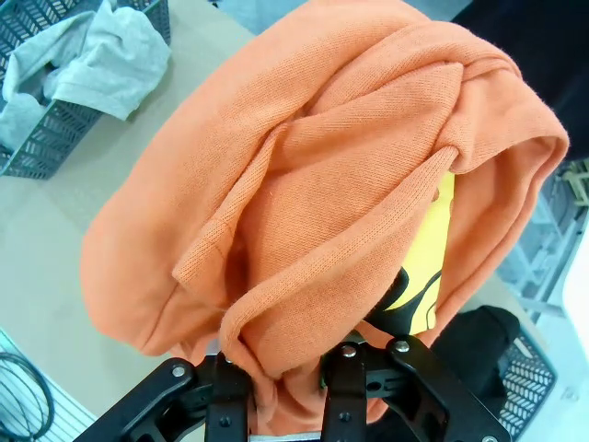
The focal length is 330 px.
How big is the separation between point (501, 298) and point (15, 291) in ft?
2.671

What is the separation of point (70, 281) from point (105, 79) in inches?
10.71

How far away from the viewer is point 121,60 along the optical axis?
28.9 centimetres

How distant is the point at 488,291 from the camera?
51.8 centimetres

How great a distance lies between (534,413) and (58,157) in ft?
2.779

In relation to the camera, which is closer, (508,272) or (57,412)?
(57,412)

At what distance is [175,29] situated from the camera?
1.353 ft

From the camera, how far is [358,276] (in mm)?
90

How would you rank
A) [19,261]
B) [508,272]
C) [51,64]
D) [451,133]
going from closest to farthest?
[451,133] < [51,64] < [19,261] < [508,272]

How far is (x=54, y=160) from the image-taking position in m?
0.360

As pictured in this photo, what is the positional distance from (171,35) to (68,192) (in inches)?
10.63

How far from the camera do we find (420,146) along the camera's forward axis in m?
0.082

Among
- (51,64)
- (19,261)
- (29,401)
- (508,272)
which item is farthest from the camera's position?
(508,272)

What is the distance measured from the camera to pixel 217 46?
0.426 metres

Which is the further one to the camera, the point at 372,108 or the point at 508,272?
the point at 508,272

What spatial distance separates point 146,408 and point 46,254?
1.403 feet

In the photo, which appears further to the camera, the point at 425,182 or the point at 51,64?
the point at 51,64

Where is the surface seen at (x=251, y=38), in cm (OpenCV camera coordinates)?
(-6.2, -28.4, 43.5)

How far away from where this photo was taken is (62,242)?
385mm

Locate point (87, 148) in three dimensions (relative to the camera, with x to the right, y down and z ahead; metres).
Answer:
(-0.284, -0.113, 0.391)

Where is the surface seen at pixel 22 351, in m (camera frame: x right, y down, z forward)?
(-0.419, 0.187, 0.369)

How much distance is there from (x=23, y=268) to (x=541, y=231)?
2.276m

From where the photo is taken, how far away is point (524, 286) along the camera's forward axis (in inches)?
63.69
